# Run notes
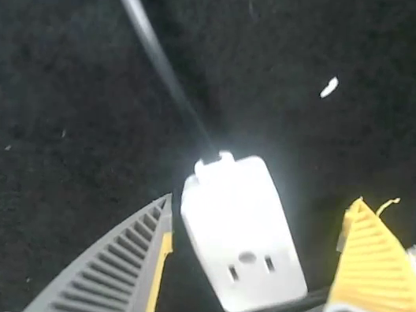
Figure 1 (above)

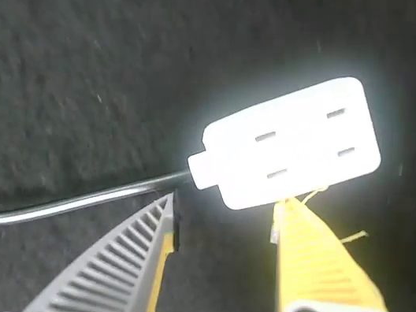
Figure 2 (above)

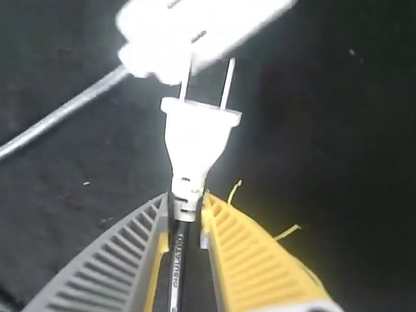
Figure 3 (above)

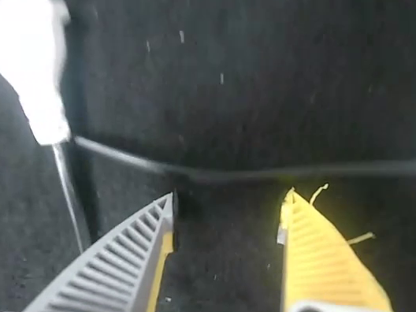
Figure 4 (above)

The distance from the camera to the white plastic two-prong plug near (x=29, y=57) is 4 in.
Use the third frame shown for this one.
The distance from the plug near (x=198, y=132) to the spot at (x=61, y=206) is 3 in.
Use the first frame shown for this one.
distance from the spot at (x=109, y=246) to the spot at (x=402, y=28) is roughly 4 in
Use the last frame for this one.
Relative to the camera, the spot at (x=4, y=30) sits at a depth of 4 in.
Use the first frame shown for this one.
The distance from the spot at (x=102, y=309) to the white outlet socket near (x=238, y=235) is 2 in.
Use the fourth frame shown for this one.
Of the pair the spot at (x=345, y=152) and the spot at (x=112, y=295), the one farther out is the spot at (x=345, y=152).
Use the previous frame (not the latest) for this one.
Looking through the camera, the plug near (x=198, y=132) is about 5 in away.
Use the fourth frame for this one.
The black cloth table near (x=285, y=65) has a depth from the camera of 5 in.
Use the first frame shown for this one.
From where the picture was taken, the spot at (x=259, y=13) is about 4 in away.
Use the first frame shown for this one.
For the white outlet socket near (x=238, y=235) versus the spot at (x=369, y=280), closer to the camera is the spot at (x=369, y=280).
